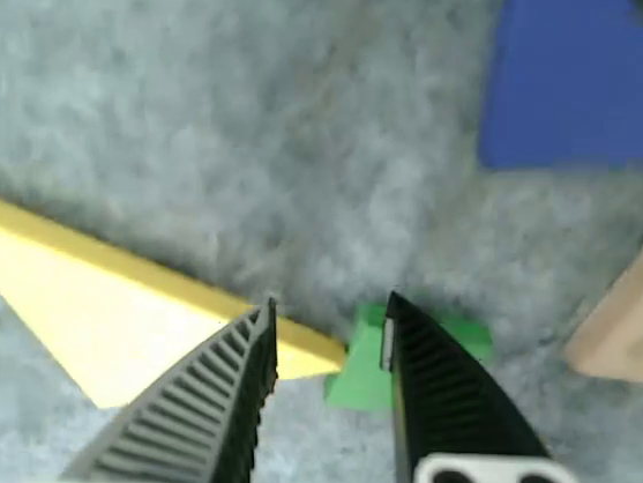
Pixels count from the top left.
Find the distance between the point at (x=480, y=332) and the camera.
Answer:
13.7 centimeters
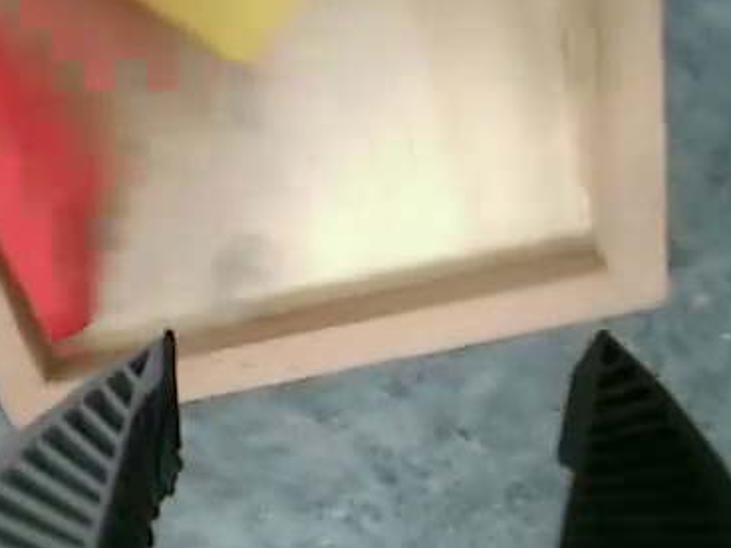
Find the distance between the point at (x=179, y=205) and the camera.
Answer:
16.3 centimeters
